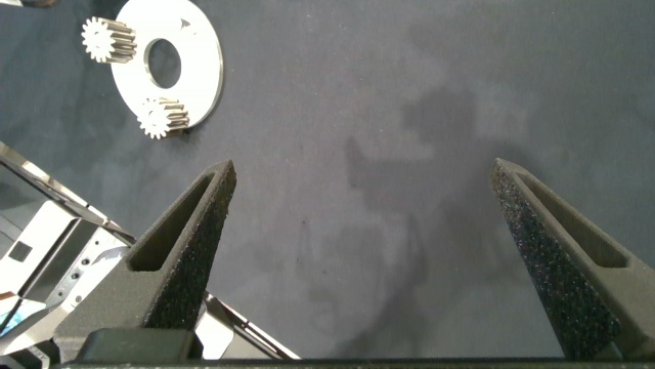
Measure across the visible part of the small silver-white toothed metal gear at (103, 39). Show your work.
Actual size ~ 4.7 cm
Edges: (84, 39), (133, 39)
Size in the image = 133 - 84 = 49 px
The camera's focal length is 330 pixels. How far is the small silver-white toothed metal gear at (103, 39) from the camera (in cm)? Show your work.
Depth = focal length * actual size / size in the image = 330 * 4.7 / 49 = 31.7 cm
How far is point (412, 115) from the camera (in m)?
0.292
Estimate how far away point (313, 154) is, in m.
0.329
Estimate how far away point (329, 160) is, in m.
0.326
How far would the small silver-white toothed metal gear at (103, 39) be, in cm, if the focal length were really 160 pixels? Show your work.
Depth = focal length * actual size / size in the image = 160 * 4.7 / 49 = 15.3 cm
